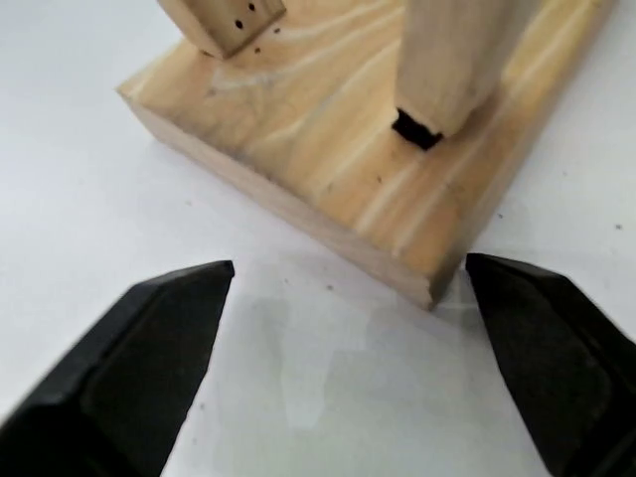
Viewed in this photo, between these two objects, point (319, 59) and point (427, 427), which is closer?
point (427, 427)

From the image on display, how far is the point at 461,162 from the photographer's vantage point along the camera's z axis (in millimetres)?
90

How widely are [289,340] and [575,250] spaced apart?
10.2 centimetres

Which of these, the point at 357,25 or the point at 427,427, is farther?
the point at 357,25

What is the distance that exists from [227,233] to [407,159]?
0.249 ft

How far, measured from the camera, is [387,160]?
0.095 m

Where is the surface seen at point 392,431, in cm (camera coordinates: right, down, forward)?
(1.9, 5.2, 8.9)

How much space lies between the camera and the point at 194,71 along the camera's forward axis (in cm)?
13.2

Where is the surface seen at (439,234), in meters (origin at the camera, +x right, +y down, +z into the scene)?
(0.031, -0.006, 0.084)

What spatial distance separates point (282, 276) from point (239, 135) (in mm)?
54

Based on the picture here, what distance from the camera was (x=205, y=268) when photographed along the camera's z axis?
0.279 ft

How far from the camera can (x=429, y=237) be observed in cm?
8.4

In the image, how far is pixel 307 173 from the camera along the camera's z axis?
99 millimetres

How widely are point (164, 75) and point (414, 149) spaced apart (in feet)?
0.387

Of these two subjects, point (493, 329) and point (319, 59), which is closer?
point (493, 329)

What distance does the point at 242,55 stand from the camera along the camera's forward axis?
132mm

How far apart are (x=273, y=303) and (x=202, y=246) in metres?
0.040

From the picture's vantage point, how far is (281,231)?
0.122 m

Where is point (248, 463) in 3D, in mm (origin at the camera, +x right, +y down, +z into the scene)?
(-23, 63, 91)

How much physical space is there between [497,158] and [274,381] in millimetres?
98

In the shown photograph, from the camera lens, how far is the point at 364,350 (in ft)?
0.327
